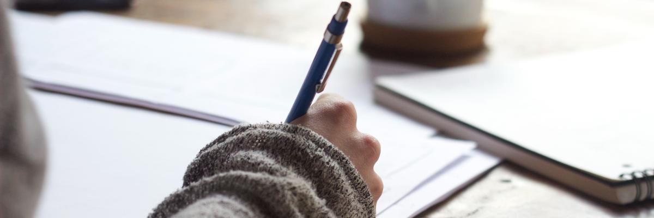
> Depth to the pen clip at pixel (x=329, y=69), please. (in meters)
approximately 0.644 m
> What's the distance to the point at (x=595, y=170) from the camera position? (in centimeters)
approximately 69.6 cm
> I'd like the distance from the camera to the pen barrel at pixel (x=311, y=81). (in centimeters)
approximately 64.3 cm
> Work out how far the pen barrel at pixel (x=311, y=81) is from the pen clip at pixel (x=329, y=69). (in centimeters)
approximately 1.5 cm
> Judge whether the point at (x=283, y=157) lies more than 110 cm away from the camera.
no
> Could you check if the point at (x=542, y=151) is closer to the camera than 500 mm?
no
